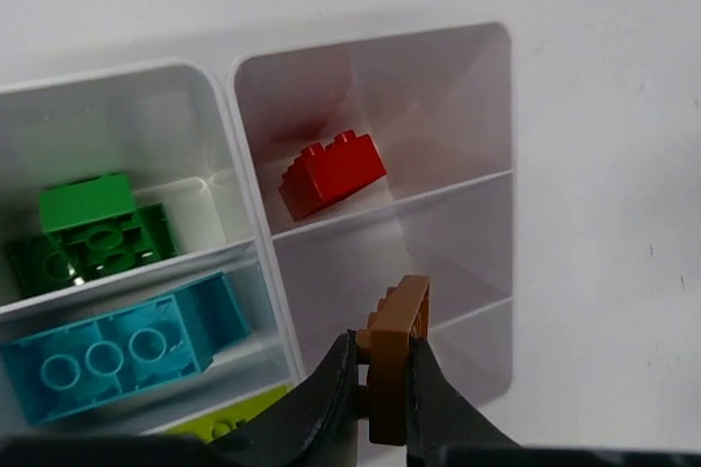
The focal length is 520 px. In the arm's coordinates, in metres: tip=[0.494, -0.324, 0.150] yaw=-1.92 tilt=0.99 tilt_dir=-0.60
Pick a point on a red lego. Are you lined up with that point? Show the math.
Red lego: at (321, 177)
Going straight down, the gripper lands at: (305, 331)
Gap right in the picture ≈ -0.007 m (as if seen from straight overhead; perspective puts the point's pixel right of the landing spot)
Gap up in the picture ≈ 0.066 m
Picture right, in the arm's axes = (cos(yaw), sin(yaw)) = (cos(-1.92), sin(-1.92)) = (-0.342, -0.940)
Picture up, in the arm's axes = (-sin(yaw), cos(yaw)) = (0.940, -0.342)
Move = gap right × picture right + gap up × picture up = -0.007 × (-0.342, -0.940) + 0.066 × (0.940, -0.342) = (0.064, -0.016) m
Target = tip + move = (0.494, -0.324) + (0.064, -0.016) = (0.558, -0.340) m
Length of the move = √(0.064² + (-0.016)²) = 0.066 m
Lined up (within 0.02 m)? 0.066 ≥ 0.02, so no
